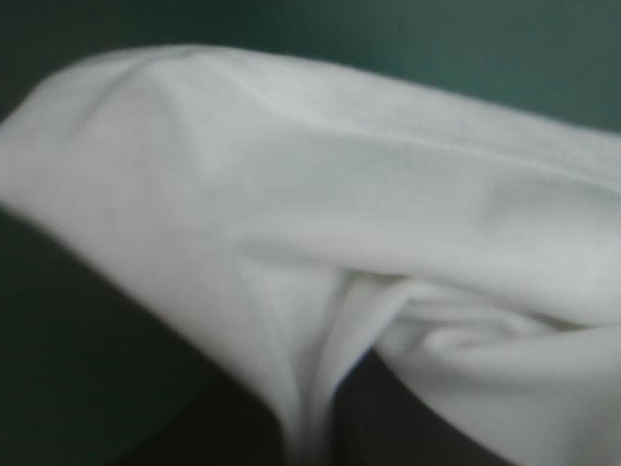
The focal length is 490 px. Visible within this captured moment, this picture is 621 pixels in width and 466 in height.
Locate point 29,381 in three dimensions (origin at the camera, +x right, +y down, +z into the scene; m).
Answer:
(-0.092, 0.048, 0.163)

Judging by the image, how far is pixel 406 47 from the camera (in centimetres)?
12.7

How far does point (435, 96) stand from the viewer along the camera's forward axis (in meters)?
0.131

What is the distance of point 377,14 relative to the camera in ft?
0.410

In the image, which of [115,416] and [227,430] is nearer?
[227,430]

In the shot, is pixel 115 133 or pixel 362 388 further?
pixel 115 133

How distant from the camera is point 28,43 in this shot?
0.433ft

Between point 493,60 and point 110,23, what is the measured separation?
4.02 inches

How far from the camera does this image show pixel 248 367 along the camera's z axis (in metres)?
0.087

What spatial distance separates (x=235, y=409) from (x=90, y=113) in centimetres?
9.5

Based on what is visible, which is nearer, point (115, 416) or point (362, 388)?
point (362, 388)

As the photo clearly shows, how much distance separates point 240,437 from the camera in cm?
6.6

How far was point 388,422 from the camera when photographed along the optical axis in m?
0.071

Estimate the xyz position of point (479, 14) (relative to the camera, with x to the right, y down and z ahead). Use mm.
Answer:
(43, -56, 124)

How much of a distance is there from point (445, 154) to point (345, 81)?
1.32 inches

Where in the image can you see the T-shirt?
(368, 221)

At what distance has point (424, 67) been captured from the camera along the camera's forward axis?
0.421 ft

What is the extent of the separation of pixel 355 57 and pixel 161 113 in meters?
0.054
